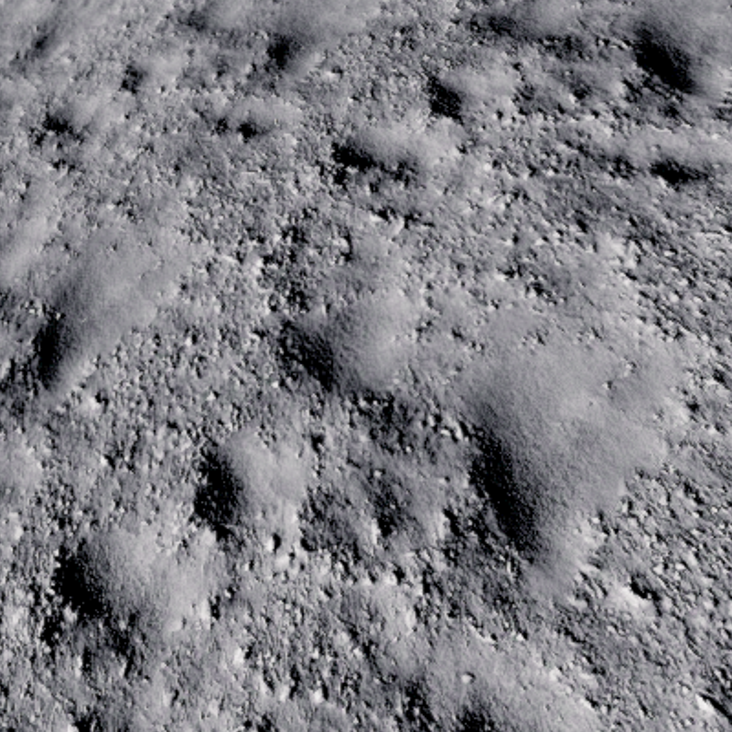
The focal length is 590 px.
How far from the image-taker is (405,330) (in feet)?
14.1

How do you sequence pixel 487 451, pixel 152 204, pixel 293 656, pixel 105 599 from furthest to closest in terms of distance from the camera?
pixel 152 204
pixel 105 599
pixel 487 451
pixel 293 656

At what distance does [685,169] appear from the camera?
14.2 ft

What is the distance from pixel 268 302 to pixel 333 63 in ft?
10.6

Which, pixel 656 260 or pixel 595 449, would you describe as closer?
pixel 595 449

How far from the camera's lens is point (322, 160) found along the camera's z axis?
570 centimetres

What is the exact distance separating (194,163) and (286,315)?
97.5 inches

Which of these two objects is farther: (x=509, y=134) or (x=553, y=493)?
(x=509, y=134)

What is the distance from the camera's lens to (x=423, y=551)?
337cm

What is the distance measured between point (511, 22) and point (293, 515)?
533 cm

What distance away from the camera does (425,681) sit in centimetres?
299

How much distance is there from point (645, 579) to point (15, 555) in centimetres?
413

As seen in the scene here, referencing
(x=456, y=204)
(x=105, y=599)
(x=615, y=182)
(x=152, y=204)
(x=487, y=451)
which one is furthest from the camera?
(x=152, y=204)

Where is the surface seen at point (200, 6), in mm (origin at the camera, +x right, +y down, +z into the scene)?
(-2070, -4620, 8201)

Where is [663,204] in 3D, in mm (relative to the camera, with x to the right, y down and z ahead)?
(2225, -1199, 4210)

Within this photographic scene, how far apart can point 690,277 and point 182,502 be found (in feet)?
12.4

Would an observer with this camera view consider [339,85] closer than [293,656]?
No

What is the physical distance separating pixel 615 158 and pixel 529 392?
2239mm

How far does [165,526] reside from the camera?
13.2 feet

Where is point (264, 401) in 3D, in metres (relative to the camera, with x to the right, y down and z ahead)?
(-0.71, 0.27, 4.35)

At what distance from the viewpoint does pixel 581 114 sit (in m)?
5.00

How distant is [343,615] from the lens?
3.32m

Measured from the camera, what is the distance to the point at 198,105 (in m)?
6.87
